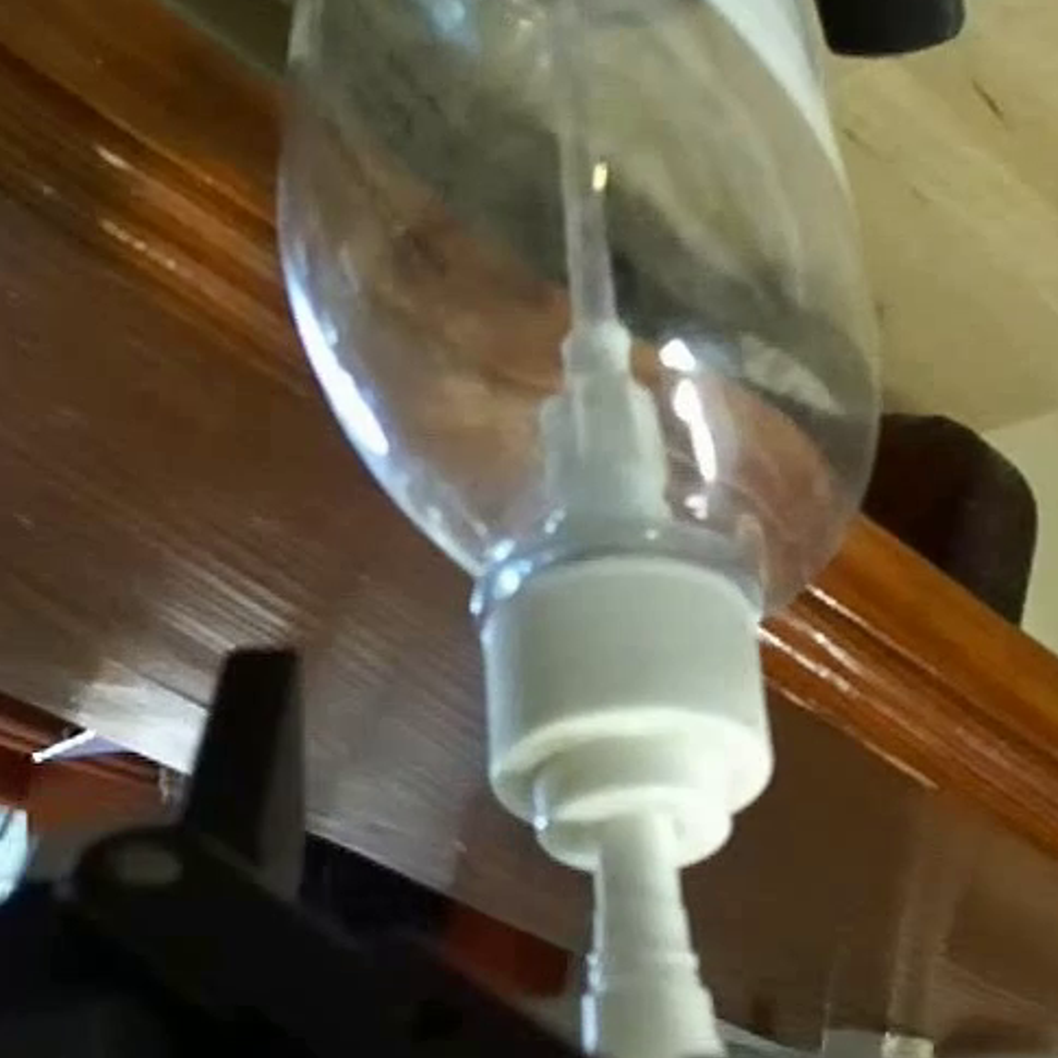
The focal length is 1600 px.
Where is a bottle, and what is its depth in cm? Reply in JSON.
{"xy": [570, 214], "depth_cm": 18.8}
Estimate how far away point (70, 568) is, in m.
0.374
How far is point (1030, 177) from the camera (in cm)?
39.9
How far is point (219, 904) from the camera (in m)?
0.111
